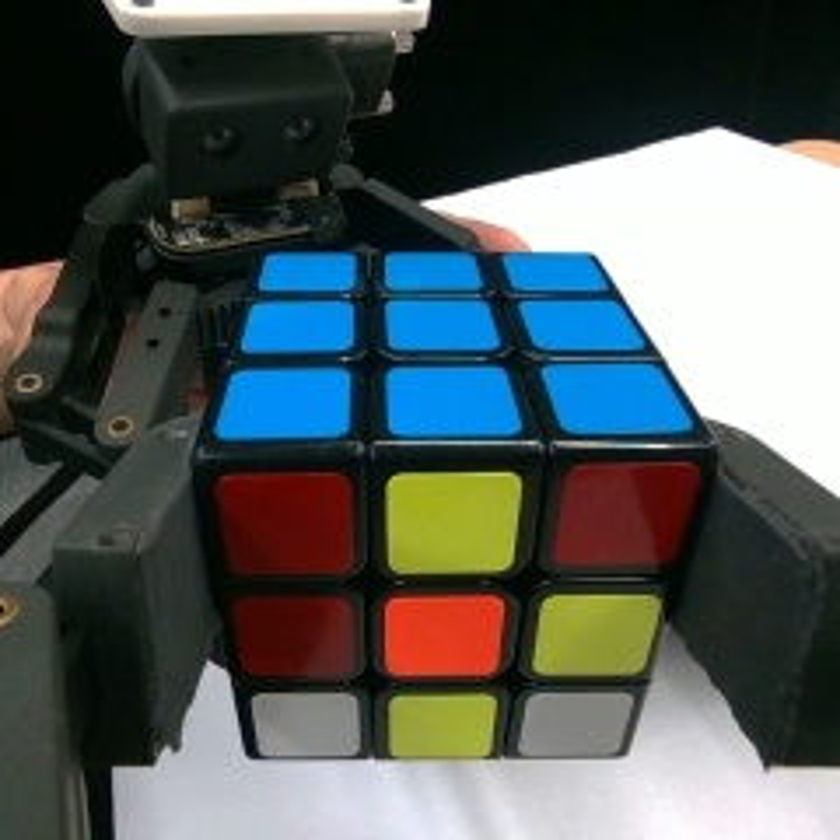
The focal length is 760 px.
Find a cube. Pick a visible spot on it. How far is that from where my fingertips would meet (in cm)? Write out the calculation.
Where the fingertips would meet: at (436, 463), depth ~ 11.2 cm
Cube: at (442, 509), depth ~ 7.3 cm
Forward = object depth - fingertip depth = 7.3 - 11.2 = -3.9 cm
Right of the fingertips ~ -0.2 cm
Down from the fingertips ~ 0.2 cm
Distance = sqrt(forward**2 + right**2 + down**2) = sqrt((-3.9)**2 + (-0.2)**2 + 0.2**2) = 3.9 cm
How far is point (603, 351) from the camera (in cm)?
8.4
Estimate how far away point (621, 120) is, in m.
1.31
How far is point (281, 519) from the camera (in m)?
0.07
